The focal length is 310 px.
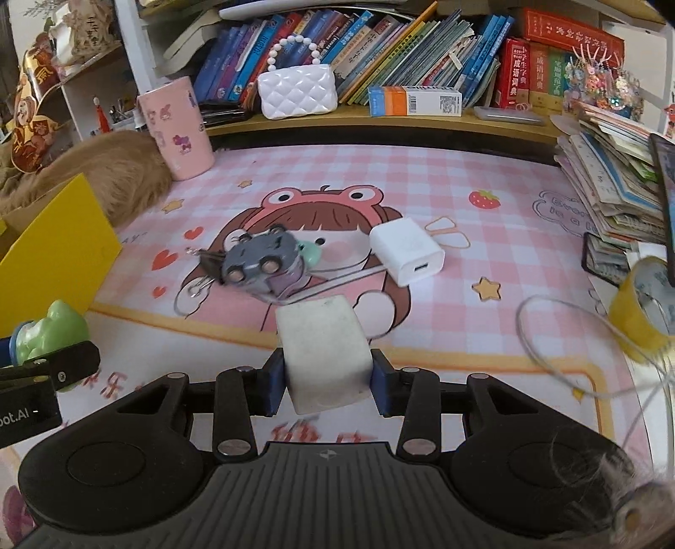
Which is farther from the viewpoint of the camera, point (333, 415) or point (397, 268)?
point (397, 268)

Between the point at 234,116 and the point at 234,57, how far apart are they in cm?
12.3

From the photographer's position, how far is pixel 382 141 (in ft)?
1.535

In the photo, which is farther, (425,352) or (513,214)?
(513,214)

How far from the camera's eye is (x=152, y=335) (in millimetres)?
241

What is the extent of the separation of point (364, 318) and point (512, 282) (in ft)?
0.427

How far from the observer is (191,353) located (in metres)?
0.224

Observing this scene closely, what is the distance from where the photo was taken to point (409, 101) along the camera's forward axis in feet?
1.335

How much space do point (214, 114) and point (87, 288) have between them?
1.339 ft

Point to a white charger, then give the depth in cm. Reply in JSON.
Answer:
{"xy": [407, 251], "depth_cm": 23.6}

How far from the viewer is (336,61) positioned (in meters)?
0.432

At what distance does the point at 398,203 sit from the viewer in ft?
1.073

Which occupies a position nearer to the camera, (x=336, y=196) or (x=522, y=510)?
(x=522, y=510)

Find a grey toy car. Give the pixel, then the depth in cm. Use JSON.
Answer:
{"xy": [262, 262], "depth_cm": 22.1}

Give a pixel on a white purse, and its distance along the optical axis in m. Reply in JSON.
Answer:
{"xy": [295, 91], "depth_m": 0.436}

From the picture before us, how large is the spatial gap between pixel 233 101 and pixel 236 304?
1.501ft

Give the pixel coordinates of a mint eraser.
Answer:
(310,251)

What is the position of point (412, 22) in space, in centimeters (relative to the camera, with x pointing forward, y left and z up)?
(34.8, -13.3, 39.4)

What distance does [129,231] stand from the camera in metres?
0.374

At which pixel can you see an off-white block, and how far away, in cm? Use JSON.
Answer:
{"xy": [322, 350], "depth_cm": 12.8}

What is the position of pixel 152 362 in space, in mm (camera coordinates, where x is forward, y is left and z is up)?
(221, 139, -66)

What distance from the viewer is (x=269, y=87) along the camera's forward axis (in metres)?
0.435
